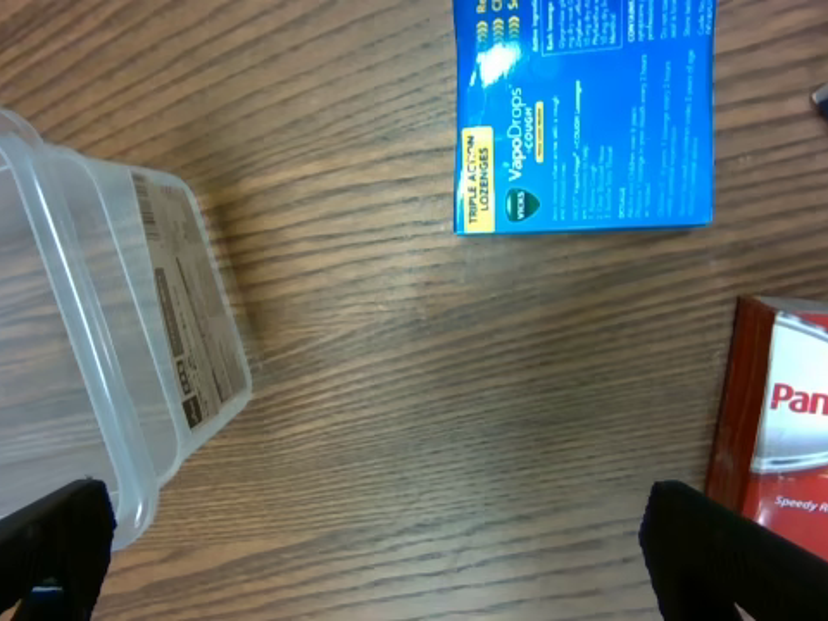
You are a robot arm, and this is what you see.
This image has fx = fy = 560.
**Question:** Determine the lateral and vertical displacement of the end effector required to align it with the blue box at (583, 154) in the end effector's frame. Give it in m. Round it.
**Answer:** right: 0.07 meters, up: 0.04 meters

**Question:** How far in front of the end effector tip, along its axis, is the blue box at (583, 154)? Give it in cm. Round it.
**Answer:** 11 centimeters

